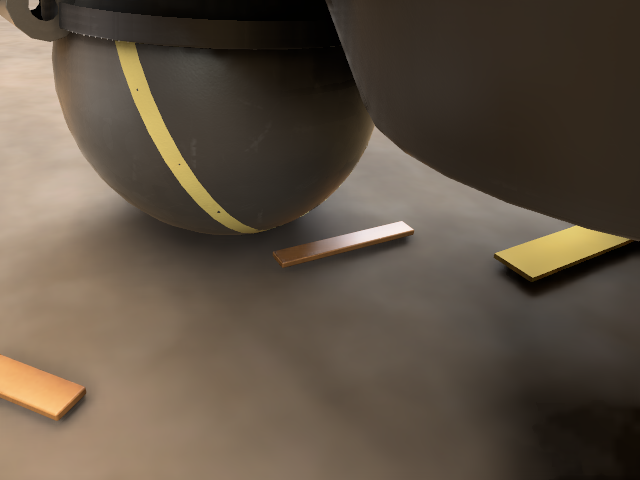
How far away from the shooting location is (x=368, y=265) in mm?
297

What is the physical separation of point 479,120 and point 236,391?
145 mm

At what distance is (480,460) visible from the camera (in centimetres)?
18.9

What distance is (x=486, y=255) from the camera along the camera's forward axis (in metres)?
0.315

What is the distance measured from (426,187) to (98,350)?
267 mm

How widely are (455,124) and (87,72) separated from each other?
165mm

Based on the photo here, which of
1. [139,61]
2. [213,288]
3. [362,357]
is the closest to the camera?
[139,61]

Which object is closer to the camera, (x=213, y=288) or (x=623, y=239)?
(x=213, y=288)

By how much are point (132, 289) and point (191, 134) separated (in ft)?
0.317

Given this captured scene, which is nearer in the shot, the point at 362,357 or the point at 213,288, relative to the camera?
the point at 362,357

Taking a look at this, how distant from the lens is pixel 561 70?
108mm

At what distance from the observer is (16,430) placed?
18.8cm

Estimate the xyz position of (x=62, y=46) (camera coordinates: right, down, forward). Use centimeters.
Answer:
(-11.8, -8.9, 23.0)

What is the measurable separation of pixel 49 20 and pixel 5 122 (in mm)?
309

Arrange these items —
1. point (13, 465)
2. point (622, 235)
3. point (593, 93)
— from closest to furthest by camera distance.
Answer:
1. point (593, 93)
2. point (622, 235)
3. point (13, 465)

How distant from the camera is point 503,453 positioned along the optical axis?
192 mm

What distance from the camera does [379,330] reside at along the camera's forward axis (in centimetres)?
24.8

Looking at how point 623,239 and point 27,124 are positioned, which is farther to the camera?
point 27,124

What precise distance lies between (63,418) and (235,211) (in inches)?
4.55

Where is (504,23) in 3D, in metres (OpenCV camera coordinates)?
(0.040, -0.046, 0.108)

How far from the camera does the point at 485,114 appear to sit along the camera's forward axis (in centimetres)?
13.0

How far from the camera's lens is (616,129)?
11.0 centimetres

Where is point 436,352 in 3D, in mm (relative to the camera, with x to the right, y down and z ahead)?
(55, 53, 237)
